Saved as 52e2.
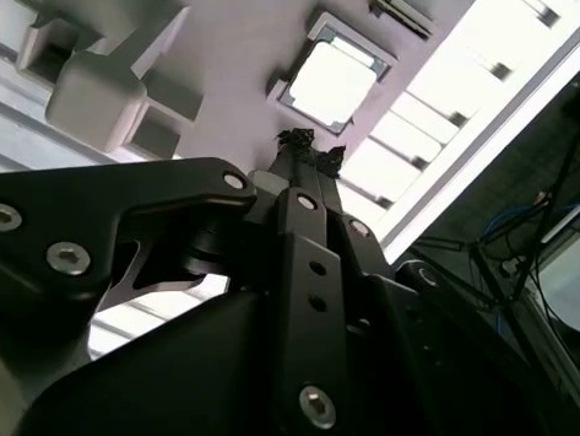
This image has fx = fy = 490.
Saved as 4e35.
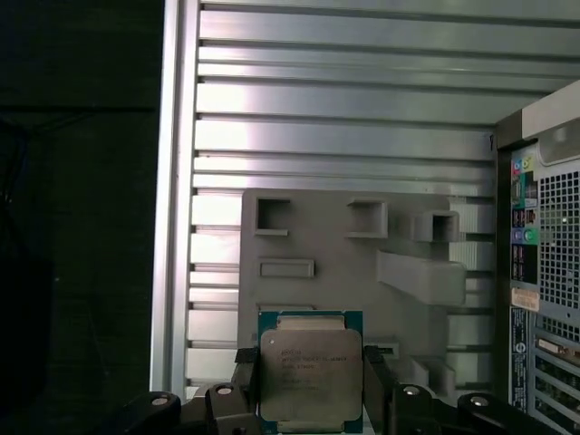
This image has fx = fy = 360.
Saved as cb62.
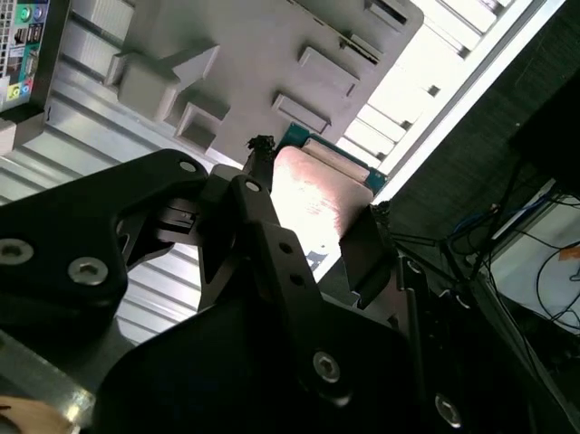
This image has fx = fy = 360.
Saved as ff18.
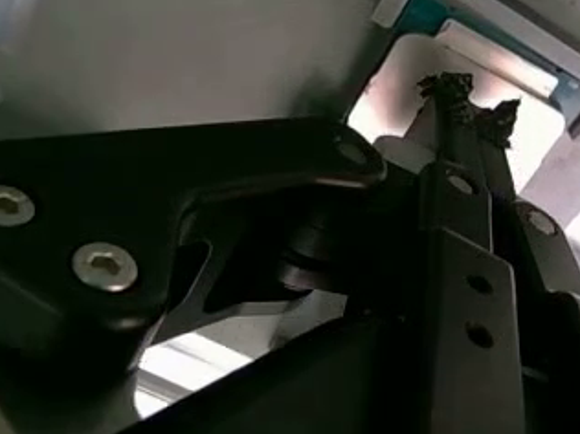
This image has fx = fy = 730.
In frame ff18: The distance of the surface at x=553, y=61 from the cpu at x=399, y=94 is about 3 centimeters.
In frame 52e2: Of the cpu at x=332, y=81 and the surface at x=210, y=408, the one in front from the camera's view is the surface at x=210, y=408.
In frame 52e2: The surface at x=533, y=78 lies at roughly 32 centimeters from the camera.
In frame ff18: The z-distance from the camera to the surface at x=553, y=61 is 15 centimeters.
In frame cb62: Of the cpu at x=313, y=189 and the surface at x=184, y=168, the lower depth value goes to the surface at x=184, y=168.
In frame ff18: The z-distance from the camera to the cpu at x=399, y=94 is 16 centimeters.
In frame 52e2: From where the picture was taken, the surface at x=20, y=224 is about 7 centimeters away.
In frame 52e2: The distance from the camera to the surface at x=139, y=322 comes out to 44 centimeters.
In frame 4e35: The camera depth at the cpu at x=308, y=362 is 15 centimeters.
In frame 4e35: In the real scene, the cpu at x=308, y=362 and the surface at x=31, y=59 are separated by 150 centimeters, point to point.
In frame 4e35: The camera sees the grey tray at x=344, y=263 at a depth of 37 centimeters.
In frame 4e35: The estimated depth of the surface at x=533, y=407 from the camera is 36 centimeters.
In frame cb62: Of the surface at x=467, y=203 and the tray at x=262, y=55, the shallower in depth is the tray at x=262, y=55.
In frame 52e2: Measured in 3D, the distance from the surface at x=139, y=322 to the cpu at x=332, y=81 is 28 centimeters.
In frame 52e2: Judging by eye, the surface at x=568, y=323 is 146 centimeters from the camera.
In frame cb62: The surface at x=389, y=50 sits 32 centimeters from the camera.
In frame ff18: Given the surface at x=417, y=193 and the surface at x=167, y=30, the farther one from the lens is the surface at x=167, y=30.
